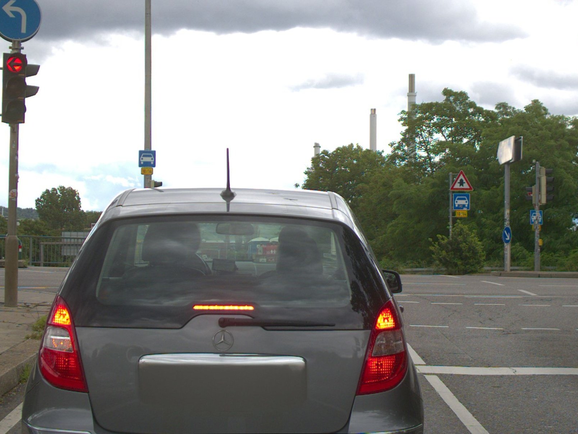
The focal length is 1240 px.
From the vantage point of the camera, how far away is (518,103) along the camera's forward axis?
200 feet

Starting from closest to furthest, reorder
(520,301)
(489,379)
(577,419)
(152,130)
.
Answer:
(577,419), (489,379), (520,301), (152,130)

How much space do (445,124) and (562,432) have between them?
6505 cm

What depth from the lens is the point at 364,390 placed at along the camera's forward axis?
5129mm

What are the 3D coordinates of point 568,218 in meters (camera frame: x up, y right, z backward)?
(-0.05, 11.86, -52.59)

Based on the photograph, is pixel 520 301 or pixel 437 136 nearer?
pixel 520 301

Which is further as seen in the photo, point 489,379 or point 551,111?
point 551,111

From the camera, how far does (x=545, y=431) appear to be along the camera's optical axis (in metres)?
8.44

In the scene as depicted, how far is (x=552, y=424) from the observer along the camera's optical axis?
28.7 feet

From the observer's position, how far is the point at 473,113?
242 feet

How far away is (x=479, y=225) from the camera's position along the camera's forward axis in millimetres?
55434

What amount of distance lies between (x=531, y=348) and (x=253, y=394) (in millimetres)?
8931

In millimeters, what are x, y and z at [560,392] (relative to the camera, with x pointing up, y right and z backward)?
(-1442, 2246, -10238)

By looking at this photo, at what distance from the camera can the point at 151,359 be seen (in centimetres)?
508

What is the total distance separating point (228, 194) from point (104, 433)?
1526 mm

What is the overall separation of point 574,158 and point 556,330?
3869 centimetres

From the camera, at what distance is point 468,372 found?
1141 centimetres

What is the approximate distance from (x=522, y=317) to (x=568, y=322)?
961 mm

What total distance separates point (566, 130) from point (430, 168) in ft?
54.9

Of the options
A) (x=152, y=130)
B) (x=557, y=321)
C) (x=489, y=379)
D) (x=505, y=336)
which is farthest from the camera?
(x=152, y=130)

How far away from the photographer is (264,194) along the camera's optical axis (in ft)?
19.9

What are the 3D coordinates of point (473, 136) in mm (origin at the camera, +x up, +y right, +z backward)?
(4708, 10878, -72971)

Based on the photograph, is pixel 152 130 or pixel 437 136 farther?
pixel 437 136
